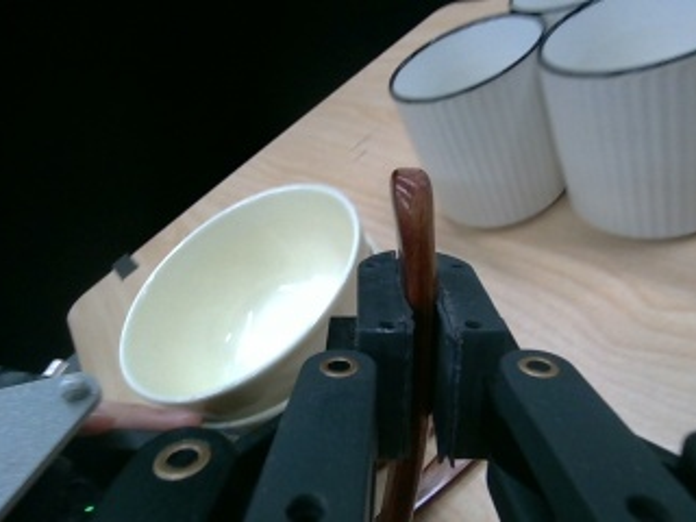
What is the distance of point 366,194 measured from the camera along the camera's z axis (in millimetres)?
382

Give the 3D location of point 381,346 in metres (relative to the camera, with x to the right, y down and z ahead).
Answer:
(0.006, 0.014, 0.078)

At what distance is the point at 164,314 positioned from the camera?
239 millimetres

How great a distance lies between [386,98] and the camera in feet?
1.636

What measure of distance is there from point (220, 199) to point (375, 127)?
0.182 meters

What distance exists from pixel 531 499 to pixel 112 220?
792 mm

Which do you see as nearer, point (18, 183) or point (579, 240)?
point (579, 240)

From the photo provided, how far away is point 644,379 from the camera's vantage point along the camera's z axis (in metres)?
0.183

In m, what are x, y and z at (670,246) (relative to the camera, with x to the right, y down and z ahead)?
(0.156, -0.007, 0.219)

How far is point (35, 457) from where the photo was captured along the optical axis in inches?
4.54

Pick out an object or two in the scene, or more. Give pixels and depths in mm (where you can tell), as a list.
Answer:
- bowl (238, 299): 262 mm
- spoon (412, 233)

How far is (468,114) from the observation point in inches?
8.95

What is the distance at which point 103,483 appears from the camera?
0.151 meters

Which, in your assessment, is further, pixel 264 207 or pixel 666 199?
pixel 264 207

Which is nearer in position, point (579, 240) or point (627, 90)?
point (627, 90)

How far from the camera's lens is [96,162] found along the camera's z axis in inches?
28.14

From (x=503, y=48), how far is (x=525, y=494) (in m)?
0.267

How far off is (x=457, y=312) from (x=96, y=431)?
0.135m
